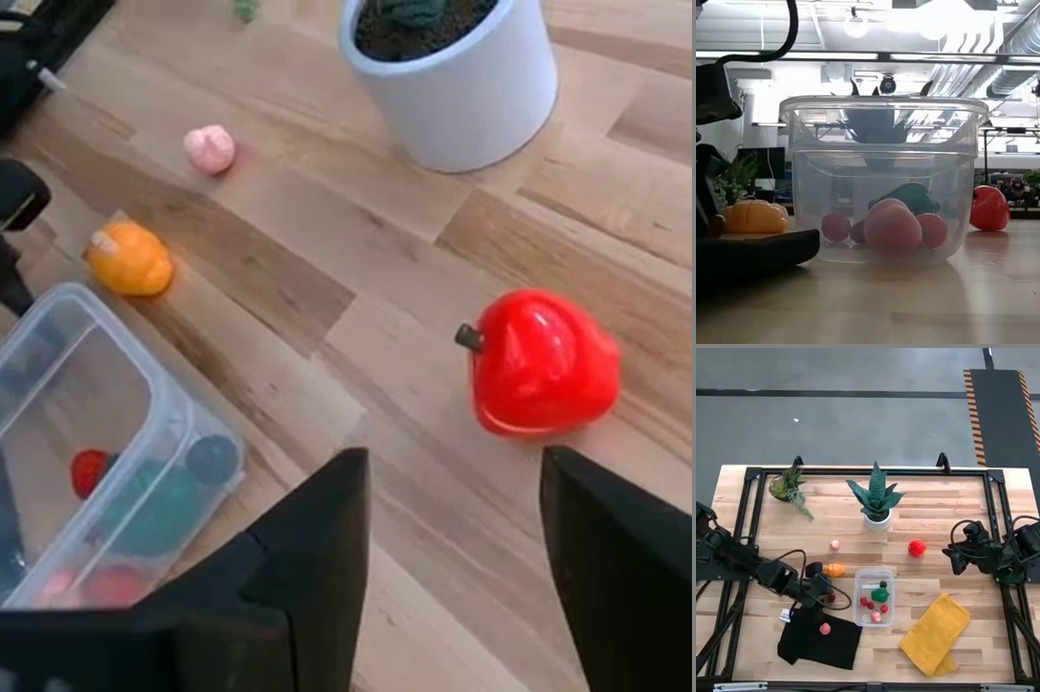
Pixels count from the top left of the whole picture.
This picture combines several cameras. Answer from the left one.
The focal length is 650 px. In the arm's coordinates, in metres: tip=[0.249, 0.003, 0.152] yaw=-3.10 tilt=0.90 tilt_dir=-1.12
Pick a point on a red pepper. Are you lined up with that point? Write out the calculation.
Red pepper: at (544, 361)
Going straight down, the gripper lands at: (626, 584)
Error right in the image ≈ -0.011 m
Error up in the image ≈ 0.073 m
Image right, in the arm's axes = (cos(yaw), sin(yaw)) = (cos(-3.10), sin(-3.10)) = (-0.999, -0.042)
Image up, in the arm's axes = (-sin(yaw), cos(yaw)) = (0.042, -0.999)
Move = error right × image right + error up × image up = -0.011 × (-0.999, -0.042) + 0.073 × (0.042, -0.999) = (0.014, -0.072) m
Target = tip + move = (0.249, 0.003) + (0.014, -0.072) = (0.263, -0.069) m
Length of the move = √(0.014² + (-0.072)²) = 0.073 m
Lined up (within 0.02 m)? 0.073 ≥ 0.02, so no
